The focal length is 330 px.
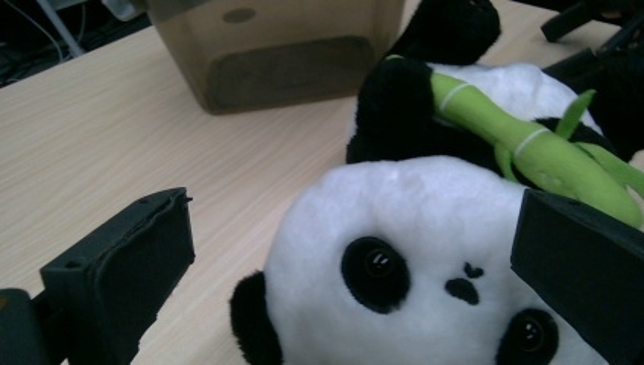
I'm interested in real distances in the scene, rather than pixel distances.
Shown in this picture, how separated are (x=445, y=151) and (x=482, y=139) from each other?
1.8 cm

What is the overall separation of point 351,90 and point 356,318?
9.82 inches

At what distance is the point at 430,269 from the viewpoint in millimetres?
115

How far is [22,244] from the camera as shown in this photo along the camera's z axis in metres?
0.25

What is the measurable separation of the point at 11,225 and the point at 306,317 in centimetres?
27.8

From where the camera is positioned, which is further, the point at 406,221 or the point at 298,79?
the point at 298,79

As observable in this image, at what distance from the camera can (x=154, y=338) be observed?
0.20 metres

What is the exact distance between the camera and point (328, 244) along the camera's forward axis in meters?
0.13

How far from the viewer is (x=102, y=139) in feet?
1.06

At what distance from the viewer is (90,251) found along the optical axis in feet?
0.20

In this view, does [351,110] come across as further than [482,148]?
Yes

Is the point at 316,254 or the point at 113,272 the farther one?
the point at 316,254

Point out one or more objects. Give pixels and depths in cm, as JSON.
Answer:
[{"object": "bamboo", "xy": [524, 140], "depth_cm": 13.5}]

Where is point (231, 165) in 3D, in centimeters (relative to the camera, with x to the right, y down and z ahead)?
(-7.8, -1.5, 28.4)

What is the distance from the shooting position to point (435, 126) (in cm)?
17.0

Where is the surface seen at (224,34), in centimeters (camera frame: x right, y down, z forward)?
(-7.8, -11.8, 26.1)

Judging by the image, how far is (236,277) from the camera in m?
0.22
